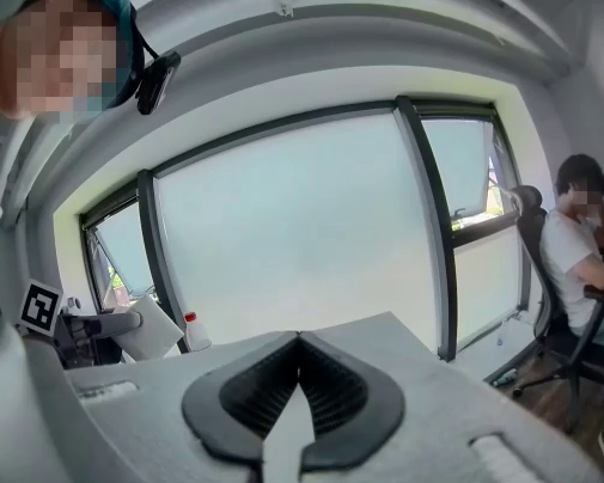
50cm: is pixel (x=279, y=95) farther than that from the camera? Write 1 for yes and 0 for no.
1

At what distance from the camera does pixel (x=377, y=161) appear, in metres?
0.94

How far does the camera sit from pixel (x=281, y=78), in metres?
0.59

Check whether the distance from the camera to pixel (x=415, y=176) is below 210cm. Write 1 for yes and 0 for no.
1

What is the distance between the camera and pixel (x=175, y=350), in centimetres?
97

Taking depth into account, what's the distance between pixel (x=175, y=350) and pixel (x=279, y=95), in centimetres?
163

